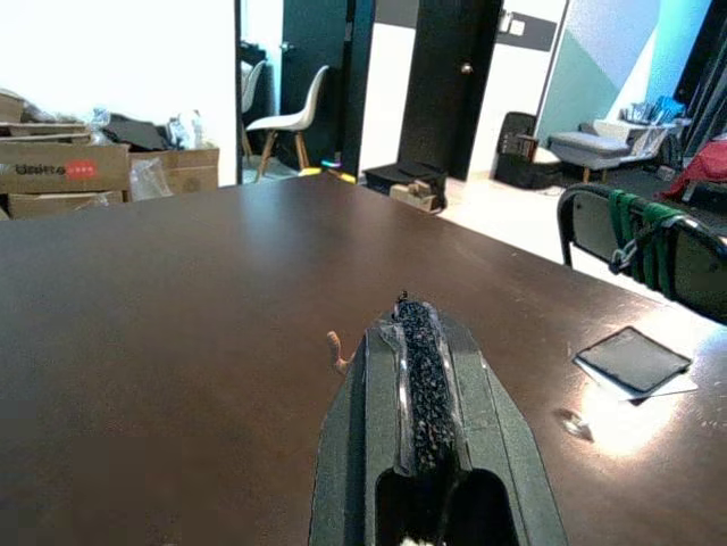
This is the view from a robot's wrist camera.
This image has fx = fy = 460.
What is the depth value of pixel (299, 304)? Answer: It's roughly 41.0 cm from the lens.
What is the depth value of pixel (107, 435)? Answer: It's roughly 26.3 cm from the lens.
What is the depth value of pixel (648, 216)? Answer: It's roughly 70.2 cm from the lens.
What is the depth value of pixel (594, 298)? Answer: It's roughly 47.6 cm from the lens.
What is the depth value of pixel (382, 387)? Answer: It's roughly 7.9 cm from the lens.
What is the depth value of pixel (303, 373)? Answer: It's roughly 32.8 cm from the lens.
